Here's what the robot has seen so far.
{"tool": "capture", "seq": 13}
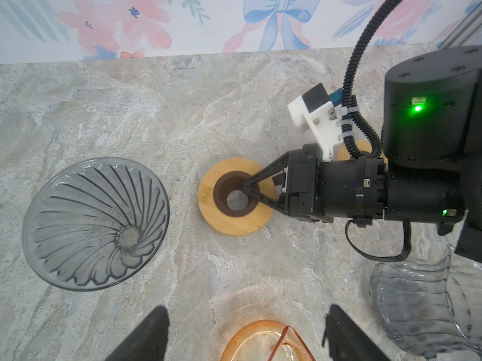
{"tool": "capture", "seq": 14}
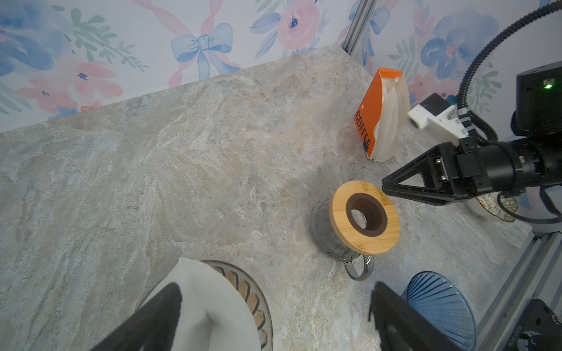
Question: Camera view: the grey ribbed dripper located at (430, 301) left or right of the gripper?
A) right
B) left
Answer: A

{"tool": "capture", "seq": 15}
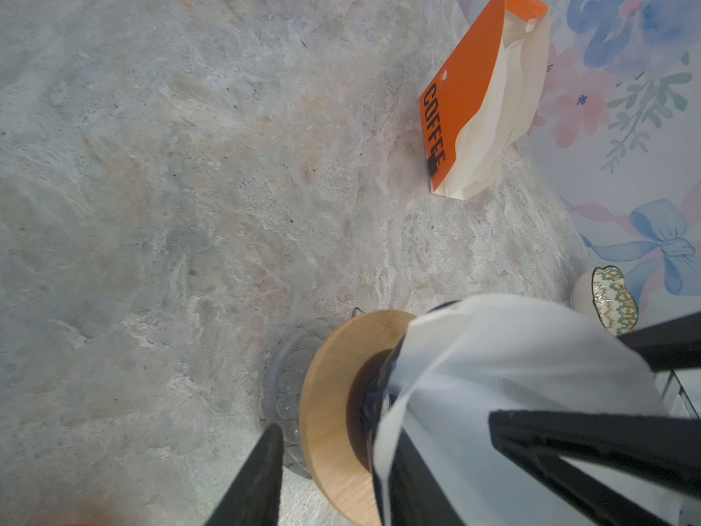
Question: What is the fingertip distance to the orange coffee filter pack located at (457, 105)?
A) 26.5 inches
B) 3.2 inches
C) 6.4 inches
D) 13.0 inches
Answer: D

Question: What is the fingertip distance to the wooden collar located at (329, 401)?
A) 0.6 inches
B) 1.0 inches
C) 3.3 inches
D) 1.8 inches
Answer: D

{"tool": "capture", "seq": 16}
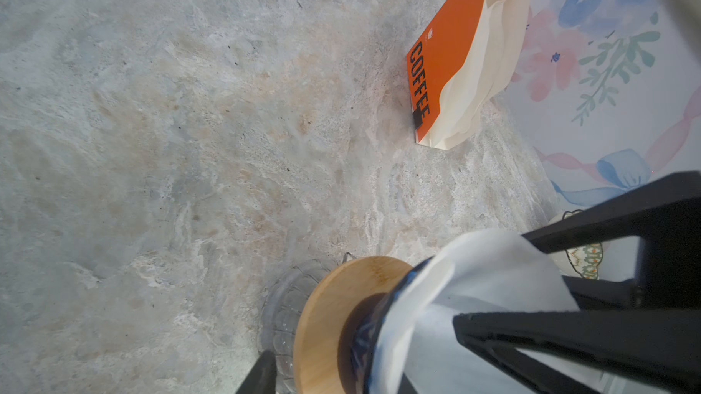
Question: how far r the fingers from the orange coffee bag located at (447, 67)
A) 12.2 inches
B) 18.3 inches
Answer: A

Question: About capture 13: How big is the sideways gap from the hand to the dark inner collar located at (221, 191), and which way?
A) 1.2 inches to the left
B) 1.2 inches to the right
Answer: A

